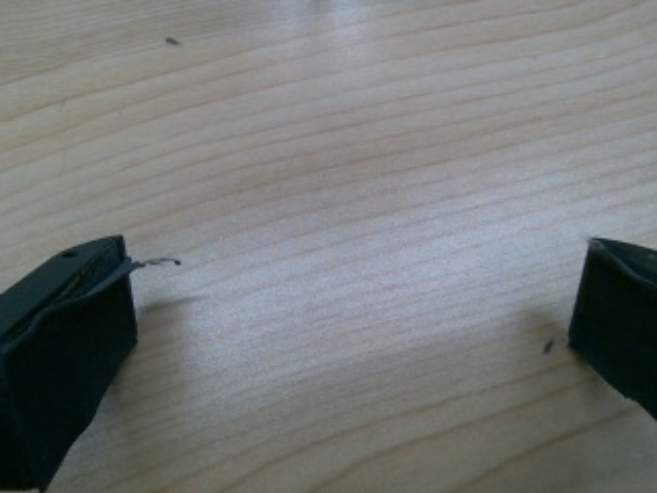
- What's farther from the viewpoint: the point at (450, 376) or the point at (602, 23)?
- That would be the point at (602, 23).
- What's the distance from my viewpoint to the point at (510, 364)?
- Somewhere near 100 millimetres.
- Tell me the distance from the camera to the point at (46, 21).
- Looks like 137 millimetres.
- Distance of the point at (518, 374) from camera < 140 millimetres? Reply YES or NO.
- YES
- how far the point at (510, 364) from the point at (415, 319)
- I get 22 millimetres.
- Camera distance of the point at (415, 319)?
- About 103 millimetres.
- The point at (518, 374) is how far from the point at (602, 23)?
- About 116 millimetres, straight-line.
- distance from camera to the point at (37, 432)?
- 62 millimetres, roughly.
